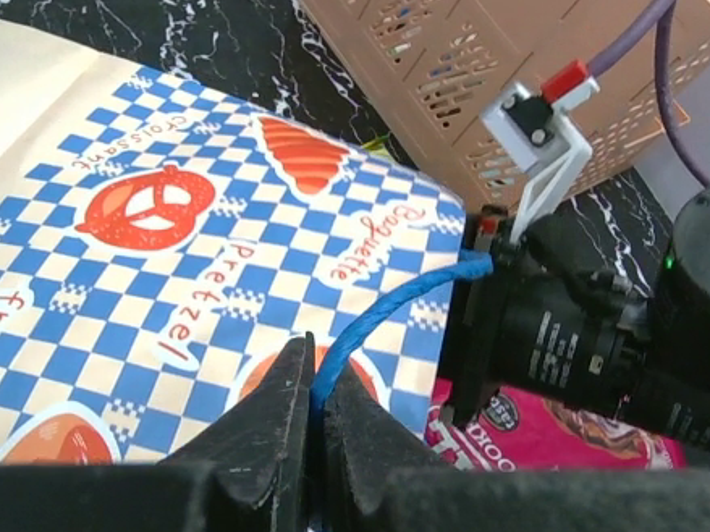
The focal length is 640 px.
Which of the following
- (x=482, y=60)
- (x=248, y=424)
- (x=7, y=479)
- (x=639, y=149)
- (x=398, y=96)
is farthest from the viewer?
(x=639, y=149)

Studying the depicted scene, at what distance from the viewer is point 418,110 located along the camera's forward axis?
0.603 metres

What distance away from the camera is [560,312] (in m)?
0.265

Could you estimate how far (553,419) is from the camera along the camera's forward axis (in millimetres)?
464

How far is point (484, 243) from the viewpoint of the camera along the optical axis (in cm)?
26.1

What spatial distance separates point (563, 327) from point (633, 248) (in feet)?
1.675

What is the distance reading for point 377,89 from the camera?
63.4 centimetres

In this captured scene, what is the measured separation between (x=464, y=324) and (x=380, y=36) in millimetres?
414

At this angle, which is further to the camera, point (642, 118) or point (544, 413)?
point (642, 118)

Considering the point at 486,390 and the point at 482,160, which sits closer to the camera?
the point at 486,390

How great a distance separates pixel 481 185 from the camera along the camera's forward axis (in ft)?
1.900

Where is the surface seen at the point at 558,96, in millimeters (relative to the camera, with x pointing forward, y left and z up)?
(270, -85, 71)

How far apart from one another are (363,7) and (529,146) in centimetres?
39.7

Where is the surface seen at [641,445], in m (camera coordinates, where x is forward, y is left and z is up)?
(0.474, -0.212, -0.133)

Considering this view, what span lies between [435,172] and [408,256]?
40.9 cm

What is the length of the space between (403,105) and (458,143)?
72mm

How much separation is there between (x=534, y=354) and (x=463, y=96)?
1.144ft

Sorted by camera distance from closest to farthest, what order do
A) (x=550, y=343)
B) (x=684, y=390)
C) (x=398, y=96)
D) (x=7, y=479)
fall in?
1. (x=7, y=479)
2. (x=684, y=390)
3. (x=550, y=343)
4. (x=398, y=96)

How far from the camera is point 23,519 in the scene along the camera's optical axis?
3.1 cm

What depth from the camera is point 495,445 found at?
1.423 ft

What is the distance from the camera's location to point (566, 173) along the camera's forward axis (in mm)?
272

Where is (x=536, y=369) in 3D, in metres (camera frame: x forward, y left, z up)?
(0.268, -0.076, -0.043)
